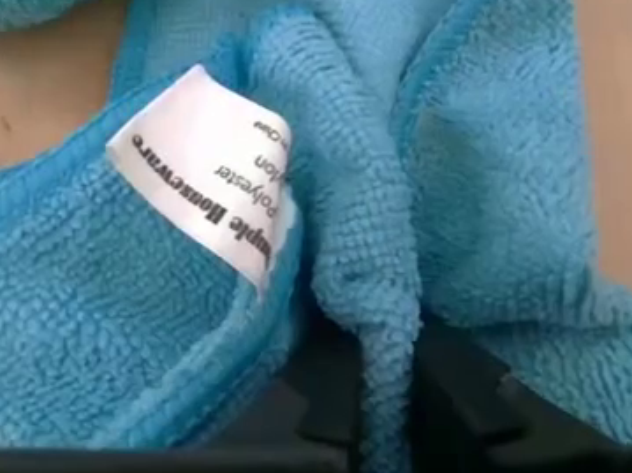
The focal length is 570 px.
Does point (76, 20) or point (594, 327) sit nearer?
point (594, 327)

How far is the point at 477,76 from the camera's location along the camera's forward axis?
0.332 feet

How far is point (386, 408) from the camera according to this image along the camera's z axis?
8.3 cm

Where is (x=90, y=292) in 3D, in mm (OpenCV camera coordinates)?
(-36, 9, 90)

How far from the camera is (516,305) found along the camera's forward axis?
0.092m

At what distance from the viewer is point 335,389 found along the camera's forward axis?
0.230ft

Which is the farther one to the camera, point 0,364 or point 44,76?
point 44,76

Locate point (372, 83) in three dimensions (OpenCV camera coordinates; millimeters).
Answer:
(10, -27, 101)

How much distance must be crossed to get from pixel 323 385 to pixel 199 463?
38 mm

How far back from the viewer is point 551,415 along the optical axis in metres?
0.064

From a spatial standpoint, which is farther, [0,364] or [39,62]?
[39,62]

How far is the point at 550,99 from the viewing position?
0.098 metres

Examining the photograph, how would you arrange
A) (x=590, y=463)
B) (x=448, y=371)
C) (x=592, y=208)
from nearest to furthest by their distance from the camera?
(x=590, y=463) < (x=448, y=371) < (x=592, y=208)

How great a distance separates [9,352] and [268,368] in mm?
41

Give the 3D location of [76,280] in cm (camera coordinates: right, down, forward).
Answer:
(-3.8, 0.7, 9.0)

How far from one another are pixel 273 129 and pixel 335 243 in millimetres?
22

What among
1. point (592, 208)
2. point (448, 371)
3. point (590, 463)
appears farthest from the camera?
point (592, 208)

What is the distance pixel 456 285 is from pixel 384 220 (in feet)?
0.056

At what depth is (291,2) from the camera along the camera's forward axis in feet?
0.357

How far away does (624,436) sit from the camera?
0.088 metres

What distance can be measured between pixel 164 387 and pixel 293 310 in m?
0.023

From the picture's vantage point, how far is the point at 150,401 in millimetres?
86

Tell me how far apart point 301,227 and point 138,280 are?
0.027 meters
